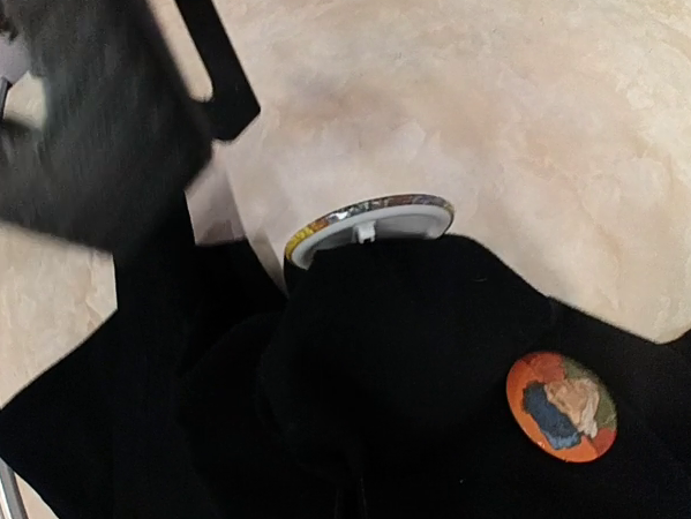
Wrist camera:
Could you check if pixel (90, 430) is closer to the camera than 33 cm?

Yes.

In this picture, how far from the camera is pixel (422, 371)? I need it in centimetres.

10.6 cm.

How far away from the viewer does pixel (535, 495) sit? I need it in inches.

3.6 in.

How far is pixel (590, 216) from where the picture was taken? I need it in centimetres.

14.6 cm.

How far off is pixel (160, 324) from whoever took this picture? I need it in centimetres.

15.4 cm.

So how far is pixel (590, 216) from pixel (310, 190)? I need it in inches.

4.9 in.

